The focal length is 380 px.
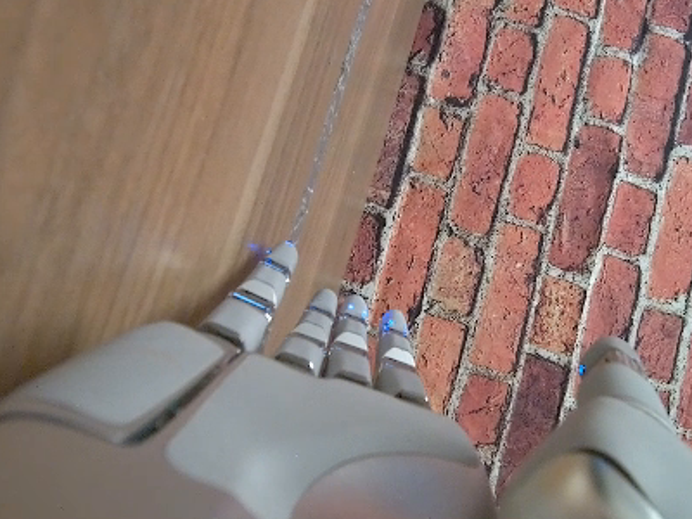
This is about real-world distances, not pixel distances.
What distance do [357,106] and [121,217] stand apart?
0.247m

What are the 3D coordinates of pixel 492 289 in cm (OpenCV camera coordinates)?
(19.2, 3.7, 48.0)

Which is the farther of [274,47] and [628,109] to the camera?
[628,109]

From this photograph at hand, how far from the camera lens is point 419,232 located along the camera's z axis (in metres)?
0.501

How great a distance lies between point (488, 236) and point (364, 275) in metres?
0.171

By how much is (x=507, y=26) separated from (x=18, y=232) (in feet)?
2.001

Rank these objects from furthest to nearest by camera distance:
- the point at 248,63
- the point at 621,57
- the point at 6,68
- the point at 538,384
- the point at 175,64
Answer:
the point at 621,57 > the point at 538,384 > the point at 248,63 > the point at 175,64 > the point at 6,68

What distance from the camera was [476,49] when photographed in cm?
53.2

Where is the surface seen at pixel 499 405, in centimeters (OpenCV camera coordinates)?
(19.5, 17.1, 45.7)

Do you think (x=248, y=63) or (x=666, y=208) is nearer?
(x=248, y=63)

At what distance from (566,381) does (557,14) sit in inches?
18.23

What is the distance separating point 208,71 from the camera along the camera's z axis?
4.86 inches

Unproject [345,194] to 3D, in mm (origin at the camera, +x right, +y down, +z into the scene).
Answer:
(2, -54, 362)

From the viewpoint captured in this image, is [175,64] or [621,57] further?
[621,57]

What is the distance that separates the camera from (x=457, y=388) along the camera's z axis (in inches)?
18.35

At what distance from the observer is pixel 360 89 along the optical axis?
0.314 meters

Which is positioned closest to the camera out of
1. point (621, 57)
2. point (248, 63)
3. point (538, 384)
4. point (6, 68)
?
point (6, 68)

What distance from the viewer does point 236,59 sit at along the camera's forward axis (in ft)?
0.446

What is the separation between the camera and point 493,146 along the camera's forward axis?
1.664ft

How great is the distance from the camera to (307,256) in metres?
0.290

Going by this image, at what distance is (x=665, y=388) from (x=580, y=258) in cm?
18.6

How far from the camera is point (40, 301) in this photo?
0.290 ft

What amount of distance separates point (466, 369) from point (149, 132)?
17.57 inches
